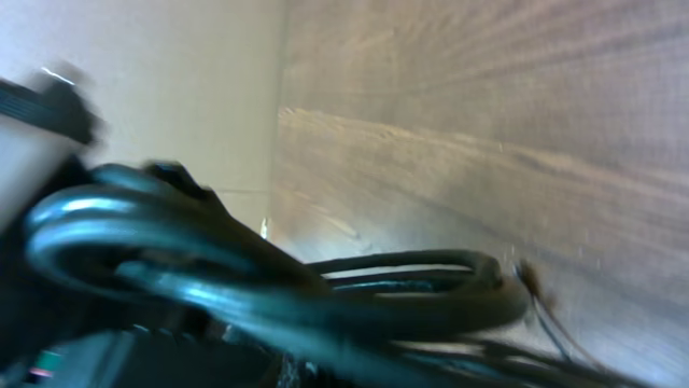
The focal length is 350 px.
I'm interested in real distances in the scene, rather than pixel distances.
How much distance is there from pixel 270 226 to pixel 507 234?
0.692 metres

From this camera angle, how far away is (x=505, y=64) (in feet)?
0.999

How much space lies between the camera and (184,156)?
0.824 m

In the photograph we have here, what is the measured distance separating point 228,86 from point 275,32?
17.2 centimetres

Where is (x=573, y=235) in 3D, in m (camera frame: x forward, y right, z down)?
(0.251, 0.168, 0.031)

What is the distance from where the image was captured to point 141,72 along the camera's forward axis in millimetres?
744

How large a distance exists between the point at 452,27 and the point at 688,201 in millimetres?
253

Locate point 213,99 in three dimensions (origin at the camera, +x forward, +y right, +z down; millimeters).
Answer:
(820, -301, -217)

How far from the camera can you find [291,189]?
0.779 metres

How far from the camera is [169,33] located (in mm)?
748

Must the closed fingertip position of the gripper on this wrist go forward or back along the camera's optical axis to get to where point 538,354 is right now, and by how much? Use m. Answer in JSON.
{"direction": "back", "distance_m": 0.029}

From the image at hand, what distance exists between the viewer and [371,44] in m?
0.497

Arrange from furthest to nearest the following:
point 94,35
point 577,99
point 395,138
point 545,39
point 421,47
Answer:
point 94,35 > point 395,138 > point 421,47 > point 545,39 > point 577,99

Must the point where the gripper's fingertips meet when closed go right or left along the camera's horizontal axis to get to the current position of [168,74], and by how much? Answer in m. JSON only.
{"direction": "left", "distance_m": 0.382}

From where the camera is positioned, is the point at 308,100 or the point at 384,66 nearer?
the point at 384,66

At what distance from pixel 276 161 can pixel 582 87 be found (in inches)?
28.27

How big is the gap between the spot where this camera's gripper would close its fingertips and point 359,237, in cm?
42.4

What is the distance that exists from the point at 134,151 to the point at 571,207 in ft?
2.710

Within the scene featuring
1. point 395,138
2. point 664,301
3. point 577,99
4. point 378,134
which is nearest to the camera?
point 664,301

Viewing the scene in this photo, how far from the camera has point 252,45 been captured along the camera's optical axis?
82.5 centimetres

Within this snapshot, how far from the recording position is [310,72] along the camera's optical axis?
0.695 m

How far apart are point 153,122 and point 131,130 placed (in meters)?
0.048

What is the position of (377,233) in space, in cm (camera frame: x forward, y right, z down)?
(47.4, 4.8, 5.6)

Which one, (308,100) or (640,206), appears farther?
(308,100)

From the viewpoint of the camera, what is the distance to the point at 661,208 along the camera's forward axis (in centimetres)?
20.7

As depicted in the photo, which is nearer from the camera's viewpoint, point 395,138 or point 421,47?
point 421,47

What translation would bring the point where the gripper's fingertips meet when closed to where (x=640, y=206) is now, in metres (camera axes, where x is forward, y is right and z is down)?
(0.121, 0.187, -0.026)
